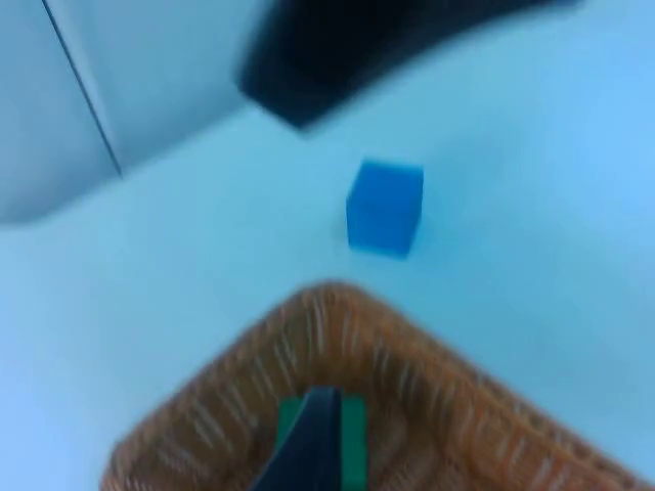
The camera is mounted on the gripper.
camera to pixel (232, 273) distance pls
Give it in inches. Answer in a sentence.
From where the picture was taken, pixel (232, 273) is about 19.9 inches away.
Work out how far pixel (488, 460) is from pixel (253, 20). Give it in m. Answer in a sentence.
Pixel (488, 460) and pixel (253, 20) are 0.477 metres apart.
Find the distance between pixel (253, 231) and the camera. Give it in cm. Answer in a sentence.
The distance from the camera to pixel (253, 231) is 53.5 centimetres.
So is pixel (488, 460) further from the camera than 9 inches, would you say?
Yes
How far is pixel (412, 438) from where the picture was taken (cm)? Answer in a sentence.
From where the picture was taken, pixel (412, 438) is about 39.5 centimetres away.
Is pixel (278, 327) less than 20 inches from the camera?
Yes
